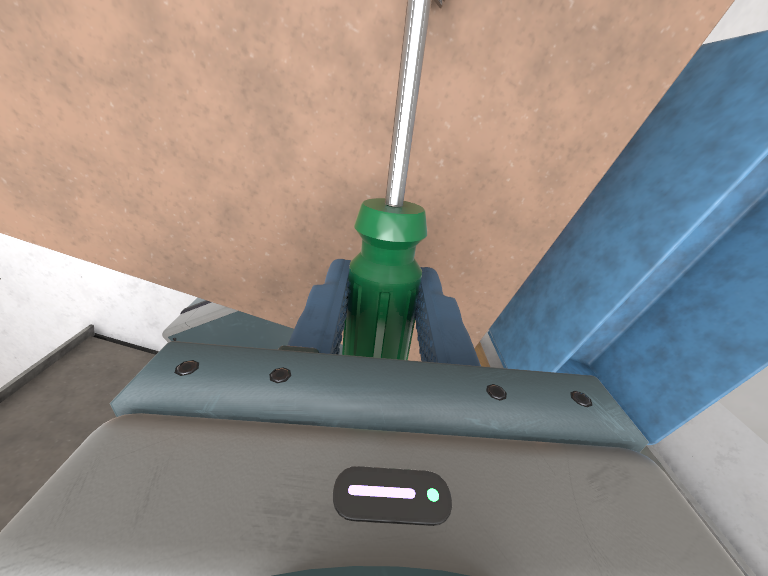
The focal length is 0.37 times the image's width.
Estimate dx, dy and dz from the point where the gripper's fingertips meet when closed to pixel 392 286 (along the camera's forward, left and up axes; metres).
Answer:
(-0.033, -0.004, -0.004)

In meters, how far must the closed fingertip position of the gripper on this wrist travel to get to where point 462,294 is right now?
0.14

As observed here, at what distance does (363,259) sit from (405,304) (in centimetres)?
2.8

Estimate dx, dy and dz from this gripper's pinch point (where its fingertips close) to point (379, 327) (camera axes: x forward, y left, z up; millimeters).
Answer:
(-24, 2, -23)

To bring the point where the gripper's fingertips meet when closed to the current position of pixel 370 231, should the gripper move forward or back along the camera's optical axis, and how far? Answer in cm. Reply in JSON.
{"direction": "back", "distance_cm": 4.0}

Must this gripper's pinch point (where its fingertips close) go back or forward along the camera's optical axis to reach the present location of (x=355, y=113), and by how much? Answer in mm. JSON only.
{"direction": "forward", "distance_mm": 45}

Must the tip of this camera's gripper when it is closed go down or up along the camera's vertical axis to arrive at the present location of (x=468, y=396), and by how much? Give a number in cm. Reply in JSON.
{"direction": "down", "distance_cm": 2.9}

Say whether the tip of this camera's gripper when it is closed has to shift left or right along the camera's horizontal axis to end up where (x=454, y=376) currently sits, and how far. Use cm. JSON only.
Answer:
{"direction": "right", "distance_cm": 1.8}

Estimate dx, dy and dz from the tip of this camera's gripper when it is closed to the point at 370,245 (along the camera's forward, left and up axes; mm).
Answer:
(-33, 5, 14)

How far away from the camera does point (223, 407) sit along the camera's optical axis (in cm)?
6.0

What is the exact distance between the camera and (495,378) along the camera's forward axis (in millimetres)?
75

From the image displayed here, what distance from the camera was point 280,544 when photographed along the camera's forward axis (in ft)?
0.14

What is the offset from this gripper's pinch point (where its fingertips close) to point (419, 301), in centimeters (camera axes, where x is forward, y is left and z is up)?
(-2.4, -1.7, -1.1)

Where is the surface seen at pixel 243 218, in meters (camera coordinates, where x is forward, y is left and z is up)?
(0.246, 0.114, 0.056)

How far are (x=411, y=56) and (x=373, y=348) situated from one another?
118 millimetres

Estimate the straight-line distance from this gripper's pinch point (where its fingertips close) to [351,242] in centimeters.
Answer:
10.1

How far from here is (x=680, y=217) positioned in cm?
27.8

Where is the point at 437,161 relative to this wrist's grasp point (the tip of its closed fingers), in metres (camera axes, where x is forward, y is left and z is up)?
(0.059, -0.040, 0.089)

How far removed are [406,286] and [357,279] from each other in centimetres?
2.2

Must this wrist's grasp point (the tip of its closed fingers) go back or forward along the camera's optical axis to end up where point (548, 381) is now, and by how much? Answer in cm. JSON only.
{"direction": "back", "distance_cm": 8.7}
